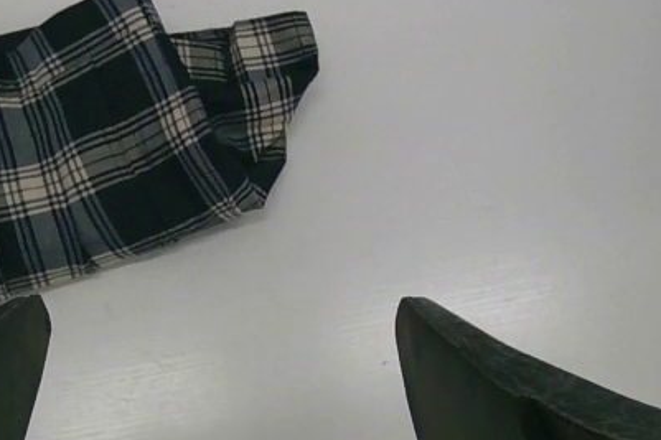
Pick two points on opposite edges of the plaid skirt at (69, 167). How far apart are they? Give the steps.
Real size ≈ 18.0 cm
Edge pixels: (31, 28), (98, 269)
Apparent size = sqrt((98 - 31)^2 + (269 - 28)^2) = 250 px
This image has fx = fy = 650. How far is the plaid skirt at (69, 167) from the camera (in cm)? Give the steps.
Distance = focal length * real size / apparent size = 650 * 18.0 / 250 = 46.8 cm
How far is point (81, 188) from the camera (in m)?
0.44
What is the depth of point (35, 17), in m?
0.54
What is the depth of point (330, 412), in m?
0.47
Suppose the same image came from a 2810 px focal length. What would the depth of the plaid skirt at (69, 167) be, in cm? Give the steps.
Distance = focal length * real size / apparent size = 2810 * 18.0 / 250 = 202.3 cm
